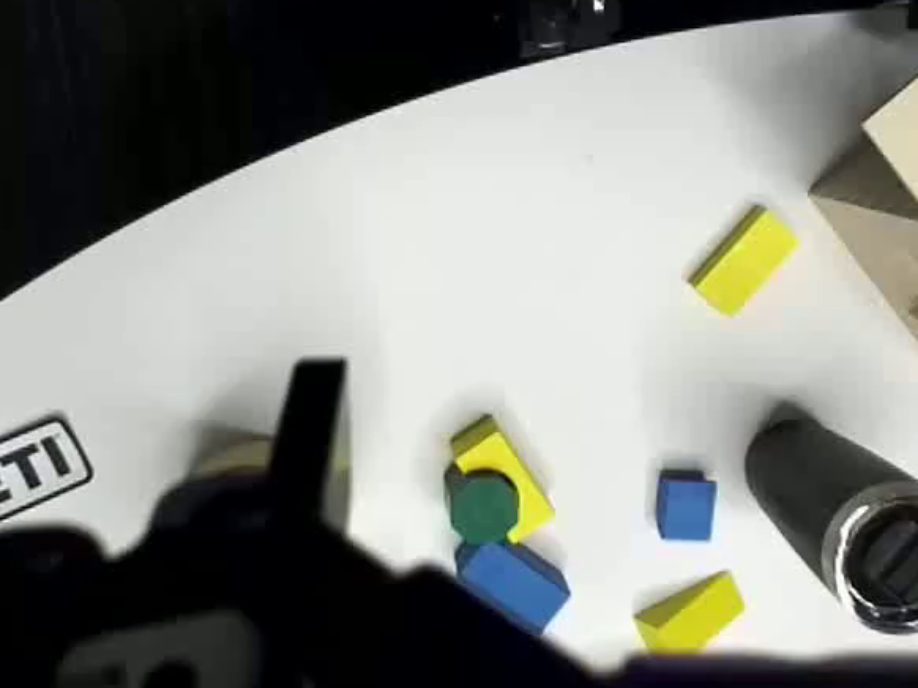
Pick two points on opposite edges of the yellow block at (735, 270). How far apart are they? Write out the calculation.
Physical span ≈ 5.7 cm
Edge pixels: (708, 301), (779, 221)
Span in pixels = sqrt((779 - 708)^2 + (301 - 221)^2) = 107 px
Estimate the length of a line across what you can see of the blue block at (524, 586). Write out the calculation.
Physical span ≈ 6.8 cm
Edge pixels: (463, 544), (558, 610)
Span in pixels = sqrt((558 - 463)^2 + (610 - 544)^2) = 116 px
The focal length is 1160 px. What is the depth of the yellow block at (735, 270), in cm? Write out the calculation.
Distance from the camera = focal length * physical span / span in pixels = 1160 * 5.7 / 107 = 61.8 cm
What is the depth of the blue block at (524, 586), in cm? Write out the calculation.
Distance from the camera = focal length * physical span / span in pixels = 1160 * 6.8 / 116 = 68.0 cm
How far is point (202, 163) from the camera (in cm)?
134.6
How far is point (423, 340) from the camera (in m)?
0.639
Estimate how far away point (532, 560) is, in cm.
66.7
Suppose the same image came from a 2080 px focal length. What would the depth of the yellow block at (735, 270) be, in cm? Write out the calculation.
Distance from the camera = focal length * physical span / span in pixels = 2080 * 5.7 / 107 = 110.8 cm
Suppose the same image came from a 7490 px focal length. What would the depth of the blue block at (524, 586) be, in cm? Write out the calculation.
Distance from the camera = focal length * physical span / span in pixels = 7490 * 6.8 / 116 = 439.1 cm
